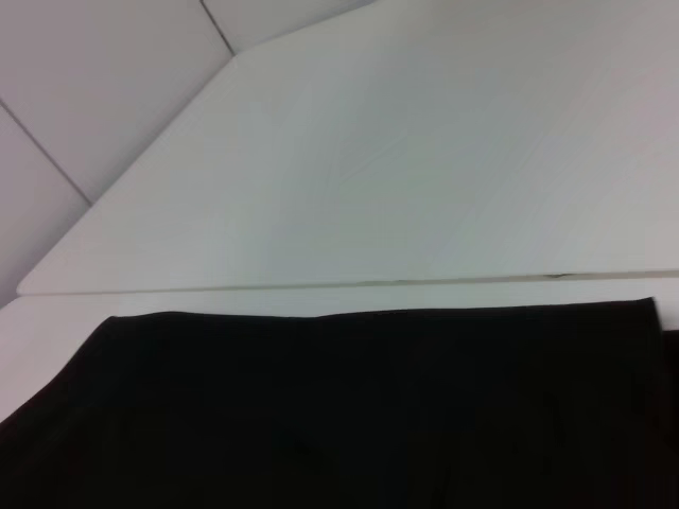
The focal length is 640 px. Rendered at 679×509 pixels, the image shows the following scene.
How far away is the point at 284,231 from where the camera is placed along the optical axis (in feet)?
1.972

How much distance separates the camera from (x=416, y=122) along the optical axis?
640 millimetres

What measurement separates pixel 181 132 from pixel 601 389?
31.50 inches

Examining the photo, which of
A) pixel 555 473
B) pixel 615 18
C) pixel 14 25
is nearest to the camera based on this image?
pixel 555 473

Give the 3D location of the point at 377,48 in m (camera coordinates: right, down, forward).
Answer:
(0.041, -0.273, 0.848)

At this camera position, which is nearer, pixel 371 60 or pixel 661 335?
pixel 661 335

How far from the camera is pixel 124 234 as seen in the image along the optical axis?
78.1 cm

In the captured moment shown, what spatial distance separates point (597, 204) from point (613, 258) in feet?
0.181

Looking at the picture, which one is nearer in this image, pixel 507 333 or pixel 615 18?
pixel 507 333

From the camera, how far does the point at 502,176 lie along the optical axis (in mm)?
502

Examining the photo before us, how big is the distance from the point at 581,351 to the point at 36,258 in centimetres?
77.2

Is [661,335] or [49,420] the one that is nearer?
[661,335]

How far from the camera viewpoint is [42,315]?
0.719 m

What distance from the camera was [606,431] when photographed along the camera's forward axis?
0.302 m

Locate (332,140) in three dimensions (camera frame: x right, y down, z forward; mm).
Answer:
(-15, -126, 701)

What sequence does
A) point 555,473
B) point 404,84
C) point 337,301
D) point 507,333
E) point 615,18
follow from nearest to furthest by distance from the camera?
point 555,473 < point 507,333 < point 337,301 < point 615,18 < point 404,84

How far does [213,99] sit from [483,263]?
70.8 centimetres

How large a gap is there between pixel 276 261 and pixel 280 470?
22.7 cm

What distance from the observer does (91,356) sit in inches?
22.64

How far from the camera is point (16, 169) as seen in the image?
85.7 cm

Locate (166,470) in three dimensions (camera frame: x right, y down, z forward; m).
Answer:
(-0.117, 0.140, 0.423)

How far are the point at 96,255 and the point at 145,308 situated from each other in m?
0.198

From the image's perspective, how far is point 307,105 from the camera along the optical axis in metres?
0.813
